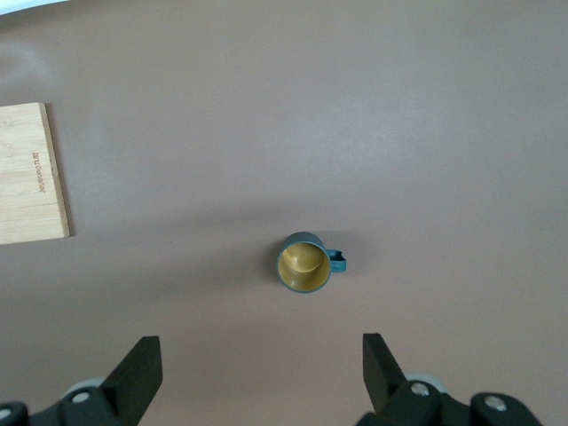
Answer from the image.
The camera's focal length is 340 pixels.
**Tell me the distance from the viewpoint to the point at (240, 373). Report lengths in inches.**
25.4 in

**How far away from the viewer does the point at (71, 286) sit in inches?**
25.3 in

**What distance is the point at (420, 314) from the camera at in inches?**
24.1 in

**Give me the range from the camera to the point at (331, 143). Report lengths in inches.**
23.0 in

**How far does the point at (414, 51) sit from the point at (26, 222) in inches?**
29.1 in

